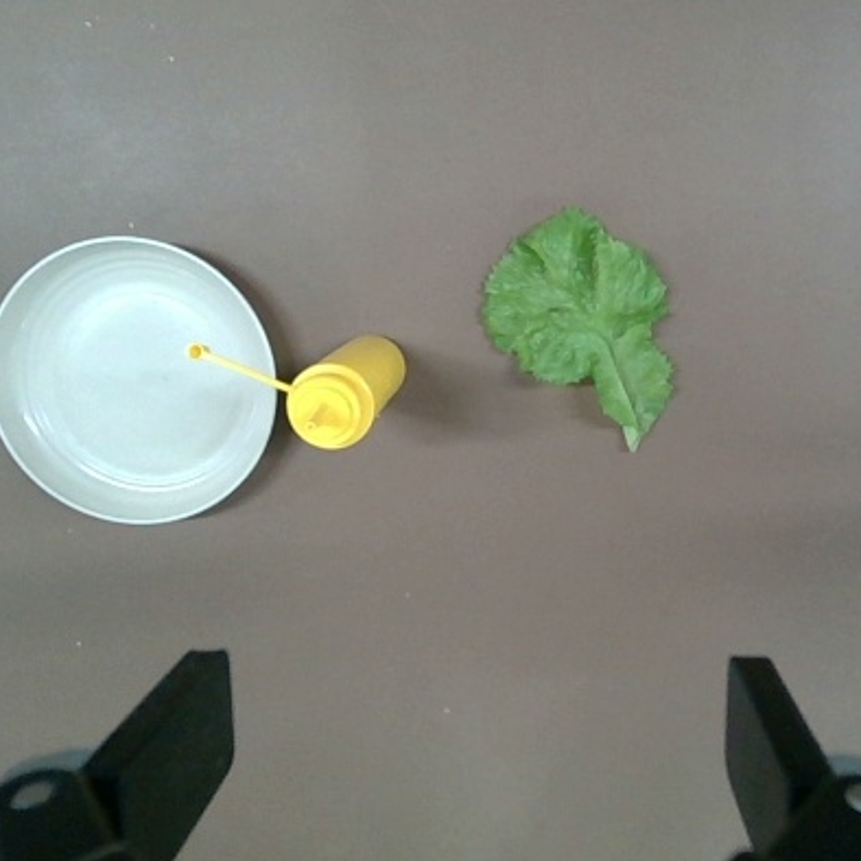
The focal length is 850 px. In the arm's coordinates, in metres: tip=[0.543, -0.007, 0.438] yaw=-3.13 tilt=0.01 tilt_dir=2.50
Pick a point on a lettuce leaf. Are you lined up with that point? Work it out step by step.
Lettuce leaf: pixel (573, 298)
Where the gripper would land: (518, 379)
Offset right in the picture ≈ 0.039 m
Offset up in the picture ≈ 0.058 m
Picture right, in the arm's axes = (cos(yaw), sin(yaw)) = (cos(-3.13), sin(-3.13)) = (-1.000, -0.012)
Picture up, in the arm's axes = (-sin(yaw), cos(yaw)) = (0.012, -1.000)
Move = offset right × picture right + offset up × picture up = 0.039 × (-1.000, -0.012) + 0.058 × (0.012, -1.000) = (-0.038, -0.058) m
New position = tip + move = (0.543, -0.007) + (-0.038, -0.058) = (0.505, -0.065) m
Length of the move = √((-0.038)² + (-0.058)²) = 0.069 m
Lined up (within 0.02 m)? 0.069 ≥ 0.02, so no
